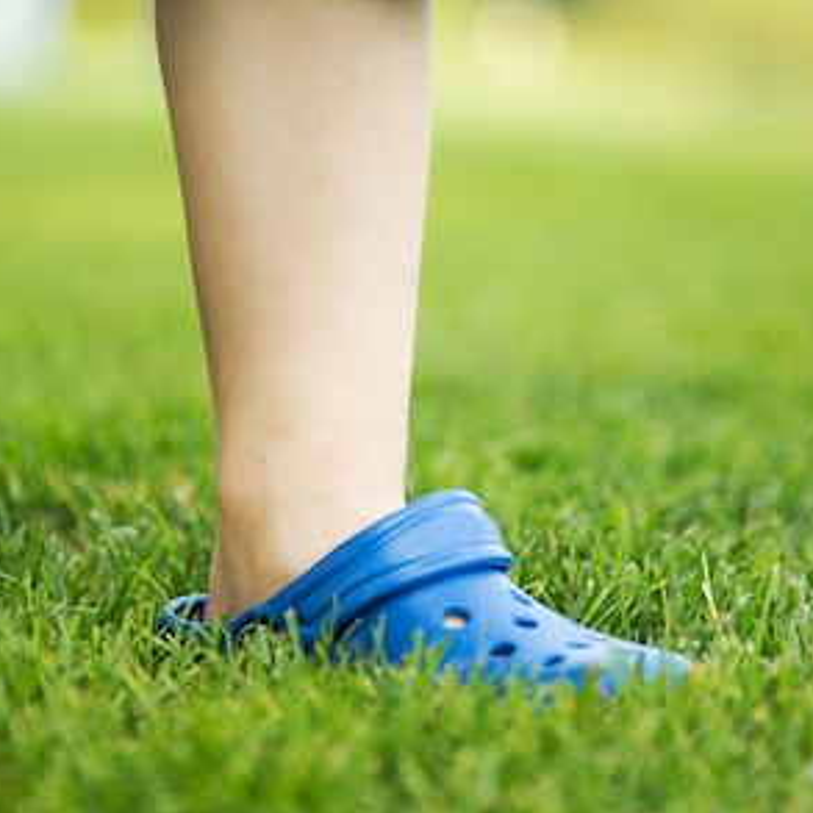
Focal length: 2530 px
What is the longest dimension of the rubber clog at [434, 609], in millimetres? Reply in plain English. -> The actual length of the rubber clog at [434, 609] is close to 165 mm.
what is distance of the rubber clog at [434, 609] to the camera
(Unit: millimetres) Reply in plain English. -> The rubber clog at [434, 609] lies at roughly 818 mm from the camera.
